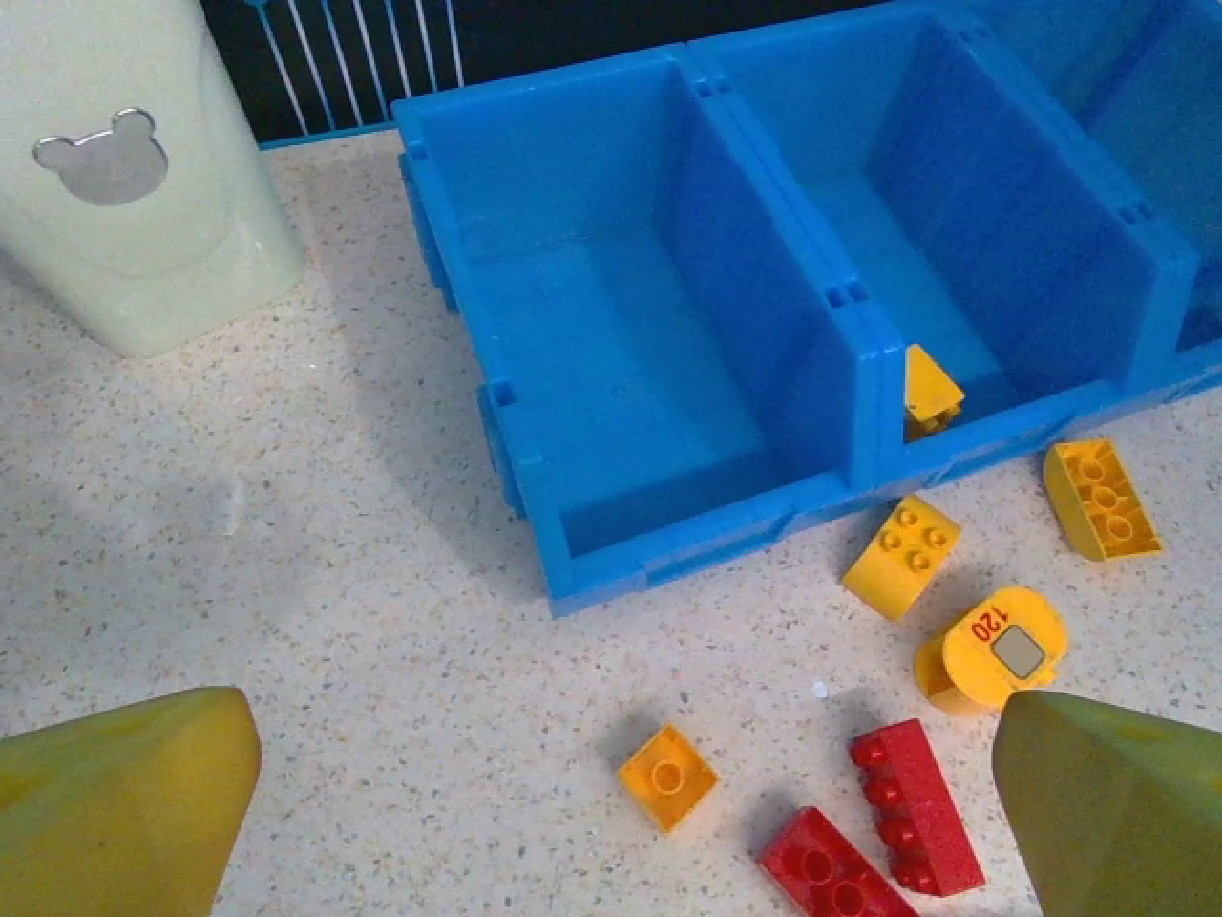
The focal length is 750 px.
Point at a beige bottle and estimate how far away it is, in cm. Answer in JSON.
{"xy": [142, 211], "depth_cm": 33.9}
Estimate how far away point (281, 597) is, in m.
0.35
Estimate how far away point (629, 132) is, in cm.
40.0
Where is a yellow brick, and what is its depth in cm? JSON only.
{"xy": [669, 774], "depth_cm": 31.0}
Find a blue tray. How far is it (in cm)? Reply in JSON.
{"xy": [694, 247], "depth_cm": 42.0}
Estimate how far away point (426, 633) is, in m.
0.35
